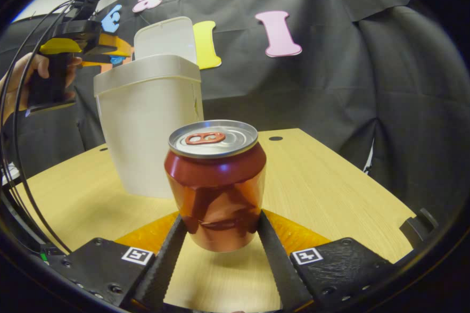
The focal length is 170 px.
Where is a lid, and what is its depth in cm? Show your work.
Location: (219, 138)
Opposite edges: (168, 142), (257, 135)
Apparent size = sqrt((257 - 168)^2 + (142 - 135)^2) = 89 px
True size: about 5.0 cm
Distance = focal length * true size / apparent size = 170 * 5.0 / 89 = 9.6 cm
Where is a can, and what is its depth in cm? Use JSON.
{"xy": [214, 165], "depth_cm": 8.2}
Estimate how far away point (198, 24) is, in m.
0.663
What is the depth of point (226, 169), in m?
0.082
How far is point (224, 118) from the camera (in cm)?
78.2
